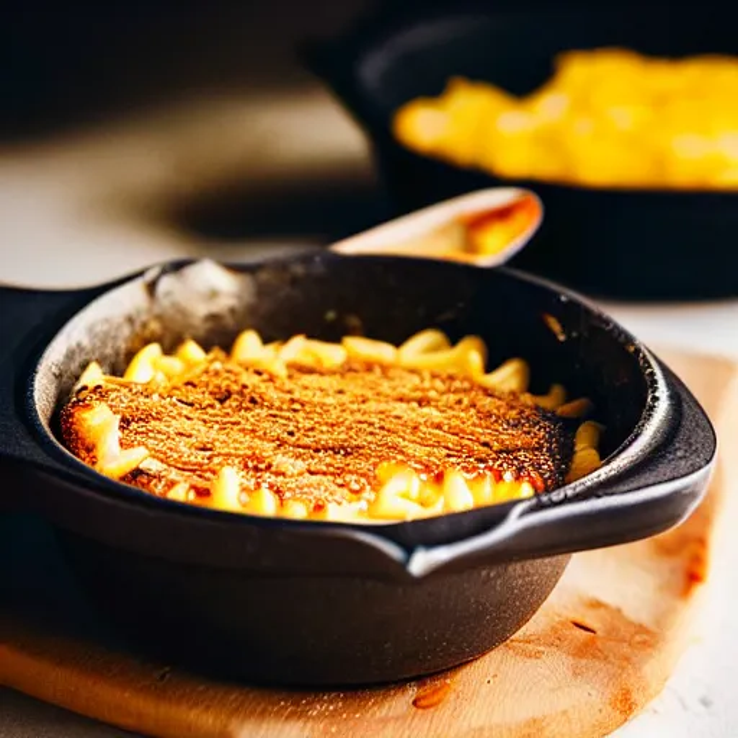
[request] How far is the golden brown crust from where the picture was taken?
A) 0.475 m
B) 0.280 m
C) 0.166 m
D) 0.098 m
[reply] A
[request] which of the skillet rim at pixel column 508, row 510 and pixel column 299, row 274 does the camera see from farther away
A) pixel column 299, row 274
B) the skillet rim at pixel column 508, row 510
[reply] A
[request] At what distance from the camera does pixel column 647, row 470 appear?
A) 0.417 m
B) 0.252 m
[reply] A
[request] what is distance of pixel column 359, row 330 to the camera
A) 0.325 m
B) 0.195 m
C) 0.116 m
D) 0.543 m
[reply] D
